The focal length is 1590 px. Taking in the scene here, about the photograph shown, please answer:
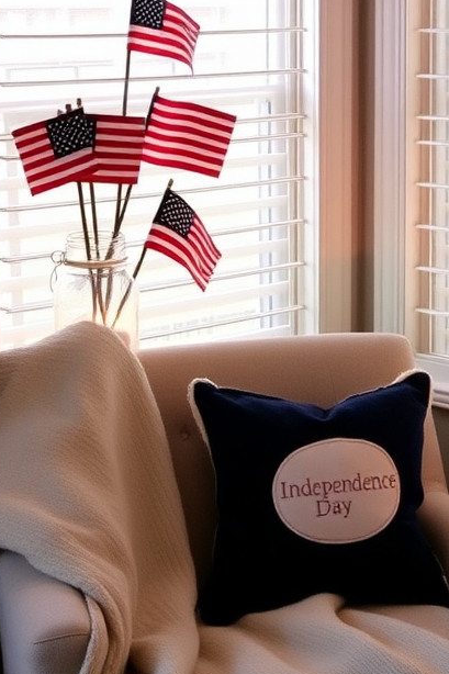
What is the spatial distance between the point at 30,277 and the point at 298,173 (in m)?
0.67

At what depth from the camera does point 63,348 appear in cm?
260

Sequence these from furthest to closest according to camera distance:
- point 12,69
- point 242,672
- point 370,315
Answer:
point 370,315
point 12,69
point 242,672

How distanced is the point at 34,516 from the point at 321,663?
480 millimetres

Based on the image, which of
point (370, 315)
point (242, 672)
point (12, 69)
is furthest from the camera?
point (370, 315)

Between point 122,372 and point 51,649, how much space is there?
0.58 metres

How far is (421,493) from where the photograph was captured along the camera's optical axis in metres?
2.70

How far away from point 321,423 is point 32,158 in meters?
0.66

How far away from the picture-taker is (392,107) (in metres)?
3.24

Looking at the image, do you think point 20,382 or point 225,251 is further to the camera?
point 225,251

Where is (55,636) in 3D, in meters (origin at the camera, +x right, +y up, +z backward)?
(-0.23, -0.41, -2.19)

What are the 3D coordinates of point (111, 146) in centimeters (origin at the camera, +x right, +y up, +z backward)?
(-19, 33, -278)

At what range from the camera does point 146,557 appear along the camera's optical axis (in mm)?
2573

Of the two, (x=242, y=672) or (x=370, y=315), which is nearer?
(x=242, y=672)

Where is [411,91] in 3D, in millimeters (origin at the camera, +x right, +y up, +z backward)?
(378, 498, -3211)

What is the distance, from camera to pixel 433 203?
3.26 metres

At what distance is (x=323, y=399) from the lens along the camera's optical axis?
290cm

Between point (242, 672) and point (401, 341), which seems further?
point (401, 341)

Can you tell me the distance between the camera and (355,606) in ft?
8.62

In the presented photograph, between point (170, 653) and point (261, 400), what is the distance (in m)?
0.54

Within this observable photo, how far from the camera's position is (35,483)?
7.94 ft

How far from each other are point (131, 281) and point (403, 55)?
2.60 feet

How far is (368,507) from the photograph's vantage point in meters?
2.63
